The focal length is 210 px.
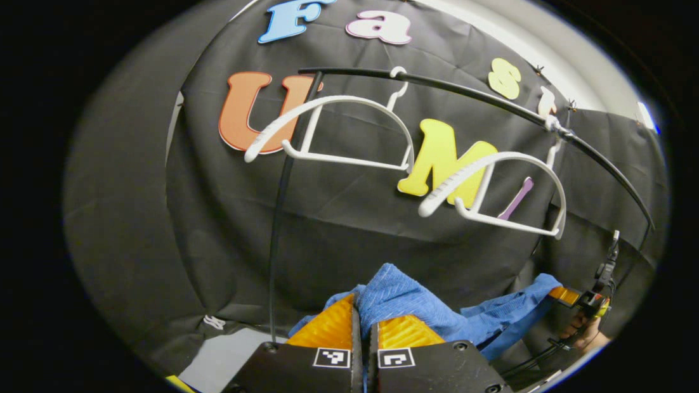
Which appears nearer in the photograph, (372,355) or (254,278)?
(372,355)

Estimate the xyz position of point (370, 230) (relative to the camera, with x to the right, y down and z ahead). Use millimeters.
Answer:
(65, 123, 638)

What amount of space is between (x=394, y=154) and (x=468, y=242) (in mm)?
491

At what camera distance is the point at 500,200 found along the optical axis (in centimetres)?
63.9

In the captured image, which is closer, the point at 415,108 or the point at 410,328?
the point at 410,328

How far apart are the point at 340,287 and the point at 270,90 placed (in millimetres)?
804

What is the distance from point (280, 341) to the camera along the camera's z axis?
2.568 feet

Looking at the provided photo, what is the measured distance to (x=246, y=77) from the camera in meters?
0.438

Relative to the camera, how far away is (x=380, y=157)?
1.835ft

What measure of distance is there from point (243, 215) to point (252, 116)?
13.37 inches

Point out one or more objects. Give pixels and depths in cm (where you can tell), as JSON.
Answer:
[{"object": "black rail", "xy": [482, 97], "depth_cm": 19.2}, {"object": "white hangers", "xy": [337, 129]}, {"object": "blue garment", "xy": [405, 295], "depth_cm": 11.1}]

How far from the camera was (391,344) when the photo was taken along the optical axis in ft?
0.222

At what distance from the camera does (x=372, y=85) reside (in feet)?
1.625

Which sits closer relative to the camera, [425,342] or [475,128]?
[425,342]

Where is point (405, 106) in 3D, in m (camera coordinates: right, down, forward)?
(0.156, -0.299, 0.520)

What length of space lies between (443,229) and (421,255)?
136 millimetres

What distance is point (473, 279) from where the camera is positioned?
2.378 ft

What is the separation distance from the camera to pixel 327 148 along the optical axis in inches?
21.16
